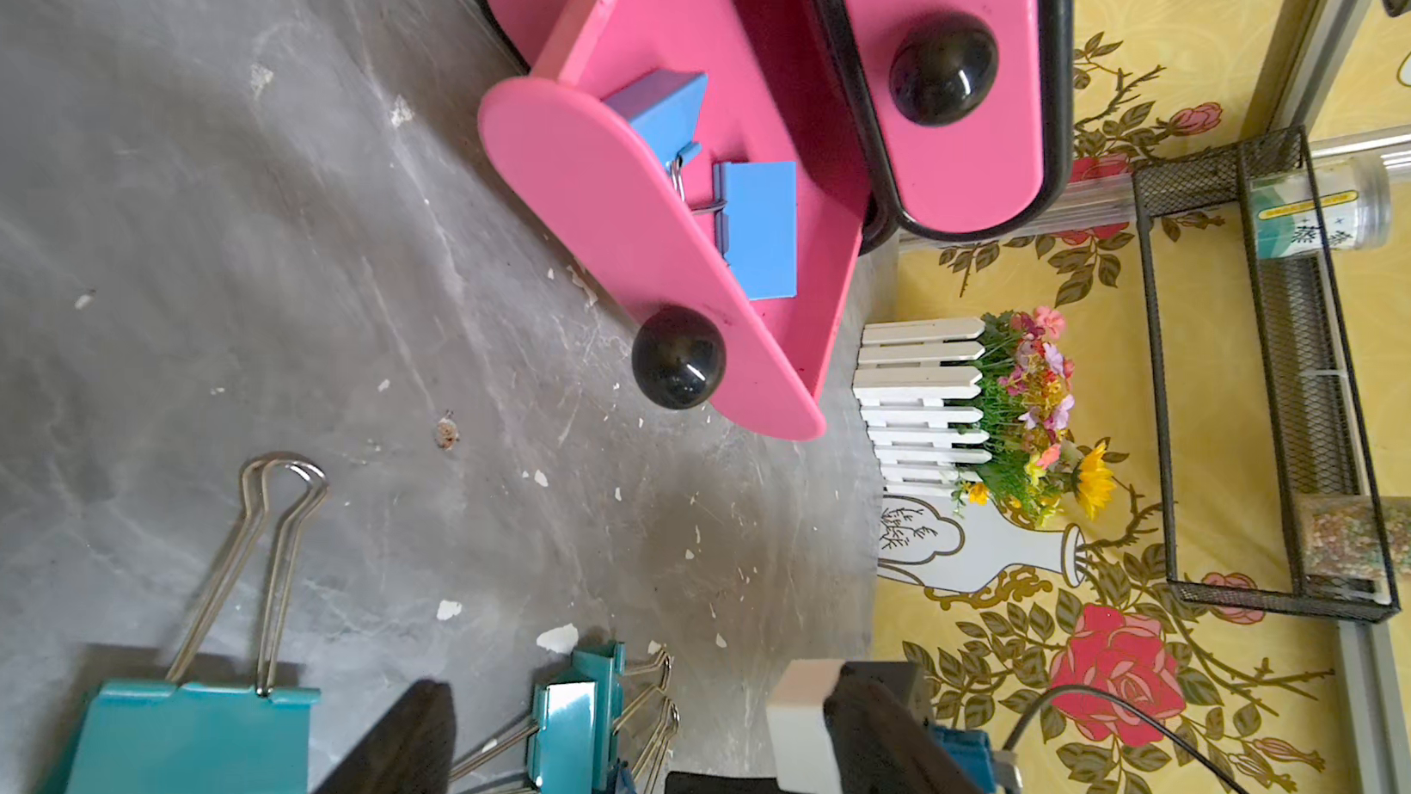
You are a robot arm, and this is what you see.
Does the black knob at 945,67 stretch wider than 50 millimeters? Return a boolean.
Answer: false
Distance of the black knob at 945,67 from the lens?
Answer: 17.4 centimeters
